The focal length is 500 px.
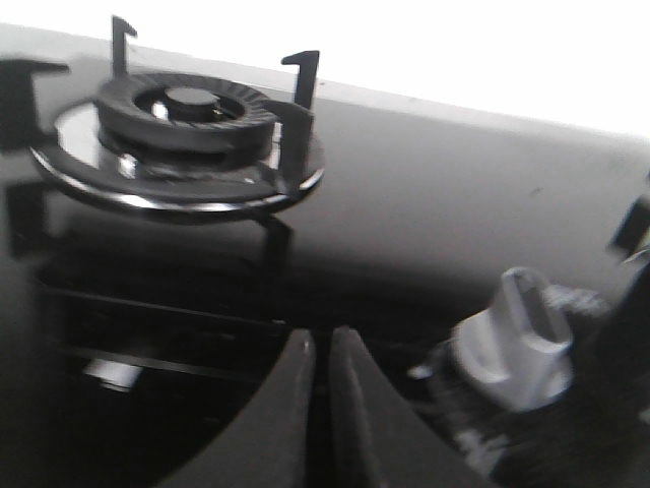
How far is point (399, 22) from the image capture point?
0.556 metres

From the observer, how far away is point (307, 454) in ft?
0.310

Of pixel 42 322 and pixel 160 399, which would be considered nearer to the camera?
pixel 160 399

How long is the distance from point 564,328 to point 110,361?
16.1 cm

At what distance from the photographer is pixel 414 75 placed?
1.916 ft

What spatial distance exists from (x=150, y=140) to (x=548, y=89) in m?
0.468

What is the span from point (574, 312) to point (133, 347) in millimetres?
207

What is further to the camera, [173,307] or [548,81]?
[548,81]

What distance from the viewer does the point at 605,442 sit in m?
0.185

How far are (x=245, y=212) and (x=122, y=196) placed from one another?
6.6 centimetres

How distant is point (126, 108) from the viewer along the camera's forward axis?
1.003ft

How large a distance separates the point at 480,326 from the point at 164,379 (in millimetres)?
122

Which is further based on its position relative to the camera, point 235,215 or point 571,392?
point 235,215

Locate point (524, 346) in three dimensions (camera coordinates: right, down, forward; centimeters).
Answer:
(6.8, 4.2, 17.2)

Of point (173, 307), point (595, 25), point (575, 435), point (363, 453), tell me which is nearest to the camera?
point (363, 453)

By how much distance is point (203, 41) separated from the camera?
23.12 inches

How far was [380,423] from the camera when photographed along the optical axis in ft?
0.237

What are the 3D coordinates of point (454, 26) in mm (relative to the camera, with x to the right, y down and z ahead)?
(141, -215, 553)

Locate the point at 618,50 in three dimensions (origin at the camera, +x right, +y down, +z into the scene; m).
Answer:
(0.317, -0.187, 0.548)

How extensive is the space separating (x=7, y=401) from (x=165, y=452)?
55 millimetres

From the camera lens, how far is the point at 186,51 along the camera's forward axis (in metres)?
0.594

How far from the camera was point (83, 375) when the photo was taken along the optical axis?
17.5 centimetres

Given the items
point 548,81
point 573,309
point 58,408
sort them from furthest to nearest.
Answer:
1. point 548,81
2. point 573,309
3. point 58,408
